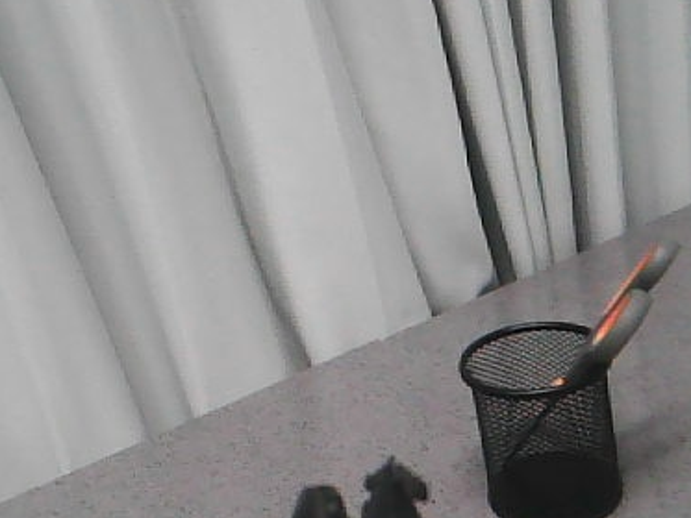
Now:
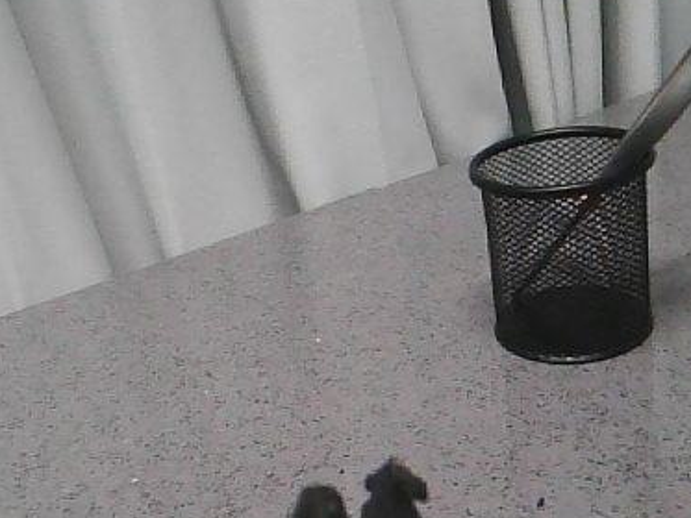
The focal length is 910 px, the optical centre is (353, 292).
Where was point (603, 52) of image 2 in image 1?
[573, 203]
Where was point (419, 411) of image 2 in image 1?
out of view
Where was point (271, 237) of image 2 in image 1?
[286, 395]
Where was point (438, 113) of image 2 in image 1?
[429, 268]
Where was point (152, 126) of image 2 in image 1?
[182, 308]
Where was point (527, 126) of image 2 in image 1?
[508, 272]
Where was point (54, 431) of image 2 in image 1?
out of view
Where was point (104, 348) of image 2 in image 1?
[146, 515]
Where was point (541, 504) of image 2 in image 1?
out of view
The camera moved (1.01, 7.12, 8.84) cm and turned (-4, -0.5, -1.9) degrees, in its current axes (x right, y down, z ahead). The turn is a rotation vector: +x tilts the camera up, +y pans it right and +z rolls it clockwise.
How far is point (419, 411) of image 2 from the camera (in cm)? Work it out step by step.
Match in image 1: out of view, so can't triangulate
Estimated depth ≈ 44.5 cm
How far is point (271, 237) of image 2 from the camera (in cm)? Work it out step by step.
Match in image 1: (286, 395)
Lens distortion: small
Without the rotation = (286, 395) rotated by (4, 0.5, 1.9) degrees = (292, 329)
Parallax in y = 329 − 237 = 92 px
Pixels from centre = 329 − 292 = 37 px
Depth = (focal length × move down − pixels from centre × move ahead) / parallax = (910 × 7.12 − 37 × 8.84) / 92 = (6479.2 − 327.08) / 92 = 6152.12 / 92 = 66.9 cm
